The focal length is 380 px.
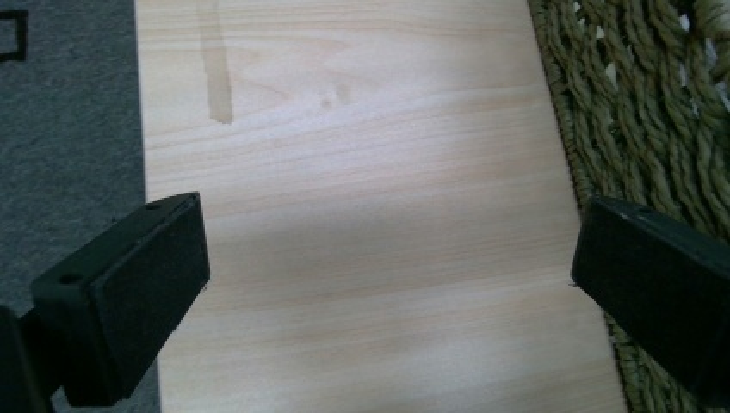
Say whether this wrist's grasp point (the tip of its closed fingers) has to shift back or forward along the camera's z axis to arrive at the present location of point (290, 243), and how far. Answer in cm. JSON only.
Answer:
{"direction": "forward", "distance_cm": 3.8}

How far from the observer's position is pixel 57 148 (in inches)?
29.69

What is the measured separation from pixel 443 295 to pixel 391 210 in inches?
1.58

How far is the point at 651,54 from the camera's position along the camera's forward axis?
0.12 metres

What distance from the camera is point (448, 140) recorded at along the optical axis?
0.16 meters

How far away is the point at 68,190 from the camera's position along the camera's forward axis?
0.74 meters

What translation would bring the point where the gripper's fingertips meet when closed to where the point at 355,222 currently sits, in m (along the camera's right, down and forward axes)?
(-0.014, 0.005, 0.042)

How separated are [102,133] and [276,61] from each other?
2.597 ft

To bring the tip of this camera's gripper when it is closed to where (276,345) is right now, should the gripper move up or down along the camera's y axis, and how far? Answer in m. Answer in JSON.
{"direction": "down", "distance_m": 0.051}

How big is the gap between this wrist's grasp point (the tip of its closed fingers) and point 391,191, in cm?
4.7

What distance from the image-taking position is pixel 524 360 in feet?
0.49

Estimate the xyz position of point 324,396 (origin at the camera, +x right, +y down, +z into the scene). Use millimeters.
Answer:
(-15, 72, 140)

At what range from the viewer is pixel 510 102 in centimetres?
17.1

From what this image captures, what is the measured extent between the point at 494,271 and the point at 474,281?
0.033 ft

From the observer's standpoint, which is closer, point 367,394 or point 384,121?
point 367,394

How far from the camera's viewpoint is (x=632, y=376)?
5.71 inches

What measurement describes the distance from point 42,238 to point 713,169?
3.127 feet

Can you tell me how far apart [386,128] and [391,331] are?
85mm

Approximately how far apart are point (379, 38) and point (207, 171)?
96 millimetres

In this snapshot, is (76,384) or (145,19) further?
(145,19)

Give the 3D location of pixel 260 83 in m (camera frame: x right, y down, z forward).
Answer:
(-0.045, -0.053, 0.161)

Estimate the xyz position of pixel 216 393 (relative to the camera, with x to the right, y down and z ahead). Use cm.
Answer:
(-5.5, 6.9, 13.7)

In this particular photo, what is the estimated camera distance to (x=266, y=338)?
0.14m

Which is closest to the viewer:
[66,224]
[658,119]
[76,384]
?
[76,384]

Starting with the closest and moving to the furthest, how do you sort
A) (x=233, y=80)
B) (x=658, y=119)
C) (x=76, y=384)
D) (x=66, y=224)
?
(x=76, y=384) → (x=658, y=119) → (x=233, y=80) → (x=66, y=224)

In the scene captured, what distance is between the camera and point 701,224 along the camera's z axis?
0.369ft

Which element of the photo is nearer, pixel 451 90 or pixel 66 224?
pixel 451 90
